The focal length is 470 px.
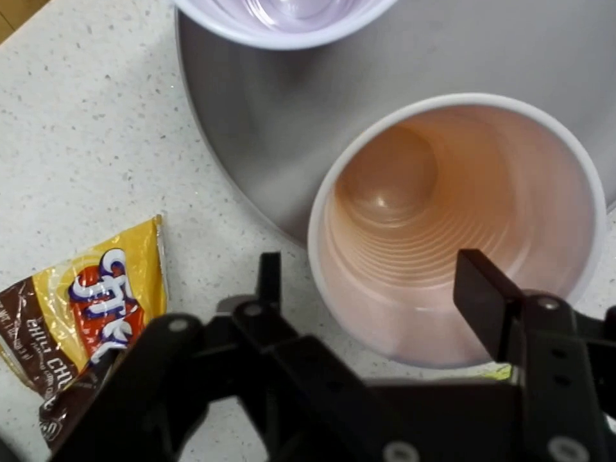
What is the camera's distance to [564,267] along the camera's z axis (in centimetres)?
17.0

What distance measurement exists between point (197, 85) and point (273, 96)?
4.1 centimetres

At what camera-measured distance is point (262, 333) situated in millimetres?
111

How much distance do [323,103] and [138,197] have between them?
0.118 m

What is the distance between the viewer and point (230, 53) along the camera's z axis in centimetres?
24.6

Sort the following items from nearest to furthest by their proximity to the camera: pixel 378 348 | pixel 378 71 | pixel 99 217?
pixel 378 348 < pixel 378 71 < pixel 99 217

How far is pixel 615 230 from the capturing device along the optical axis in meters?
0.279

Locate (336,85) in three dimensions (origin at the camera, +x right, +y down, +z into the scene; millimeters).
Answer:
(15, -78, 253)

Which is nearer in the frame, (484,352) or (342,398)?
(342,398)

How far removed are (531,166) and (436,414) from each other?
11.3 centimetres

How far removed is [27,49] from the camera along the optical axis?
0.248 metres

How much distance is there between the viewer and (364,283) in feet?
0.639

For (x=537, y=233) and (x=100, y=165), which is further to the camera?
(x=100, y=165)

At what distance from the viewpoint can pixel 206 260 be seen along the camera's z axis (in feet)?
0.917

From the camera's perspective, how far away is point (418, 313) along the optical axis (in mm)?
192

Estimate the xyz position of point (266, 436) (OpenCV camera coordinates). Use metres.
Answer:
(-0.010, 0.048, 0.109)

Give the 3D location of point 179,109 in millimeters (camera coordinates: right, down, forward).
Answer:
(-71, -68, 257)

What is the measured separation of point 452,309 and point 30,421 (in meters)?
0.284

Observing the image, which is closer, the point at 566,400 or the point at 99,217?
the point at 566,400

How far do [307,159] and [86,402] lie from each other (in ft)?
0.591

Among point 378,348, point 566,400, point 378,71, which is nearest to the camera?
point 566,400

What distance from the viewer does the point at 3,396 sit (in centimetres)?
30.0

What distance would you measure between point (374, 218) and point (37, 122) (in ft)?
0.648
